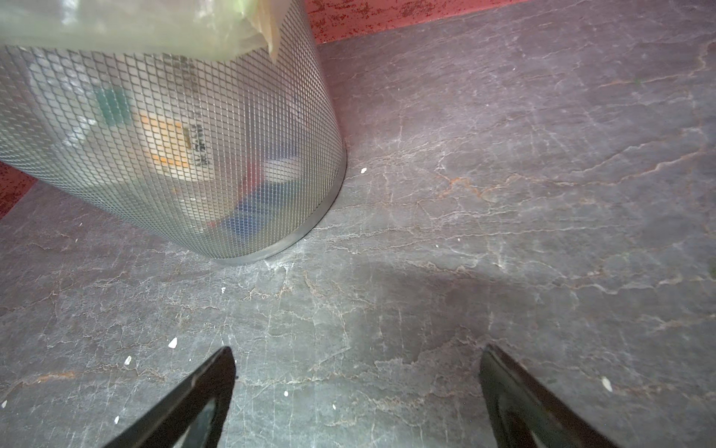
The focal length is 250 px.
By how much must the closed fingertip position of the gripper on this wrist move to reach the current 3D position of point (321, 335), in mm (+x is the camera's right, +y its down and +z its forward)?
(-25, 37, 107)

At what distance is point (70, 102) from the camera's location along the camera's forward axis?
114 mm

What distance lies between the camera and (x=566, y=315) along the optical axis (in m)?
0.165

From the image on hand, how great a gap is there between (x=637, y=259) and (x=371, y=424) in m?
0.206

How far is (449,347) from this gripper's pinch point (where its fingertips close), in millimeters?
110

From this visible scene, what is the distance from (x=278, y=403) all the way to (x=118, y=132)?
18.9 cm

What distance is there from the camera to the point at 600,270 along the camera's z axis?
0.567 ft

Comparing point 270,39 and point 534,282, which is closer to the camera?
point 270,39

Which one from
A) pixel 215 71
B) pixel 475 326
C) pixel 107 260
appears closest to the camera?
pixel 215 71

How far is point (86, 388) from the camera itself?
233mm

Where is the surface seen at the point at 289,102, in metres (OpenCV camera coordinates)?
(-0.045, -0.075, 0.176)

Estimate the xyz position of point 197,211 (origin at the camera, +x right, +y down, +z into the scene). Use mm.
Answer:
(-111, -4, 178)

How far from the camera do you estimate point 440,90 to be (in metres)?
0.305

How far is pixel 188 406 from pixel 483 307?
0.585 feet

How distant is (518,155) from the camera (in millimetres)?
234

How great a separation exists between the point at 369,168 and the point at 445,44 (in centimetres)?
22.0

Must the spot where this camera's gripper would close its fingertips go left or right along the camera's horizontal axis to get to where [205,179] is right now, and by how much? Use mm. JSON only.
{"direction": "left", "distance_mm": 95}

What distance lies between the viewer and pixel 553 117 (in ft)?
0.798

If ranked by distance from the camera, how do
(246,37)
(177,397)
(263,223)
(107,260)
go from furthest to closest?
(107,260) → (263,223) → (246,37) → (177,397)

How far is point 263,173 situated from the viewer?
0.184m

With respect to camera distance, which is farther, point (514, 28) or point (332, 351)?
point (514, 28)

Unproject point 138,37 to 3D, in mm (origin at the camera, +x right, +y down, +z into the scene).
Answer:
(-70, -55, 81)

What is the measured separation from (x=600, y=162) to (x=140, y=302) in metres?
0.455

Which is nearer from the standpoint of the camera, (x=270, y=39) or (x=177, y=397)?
(x=177, y=397)

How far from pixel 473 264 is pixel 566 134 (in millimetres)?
150

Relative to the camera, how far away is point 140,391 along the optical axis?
0.218 meters

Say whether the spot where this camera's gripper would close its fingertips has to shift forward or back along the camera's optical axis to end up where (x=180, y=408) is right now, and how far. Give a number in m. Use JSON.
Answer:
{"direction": "back", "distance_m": 0.025}
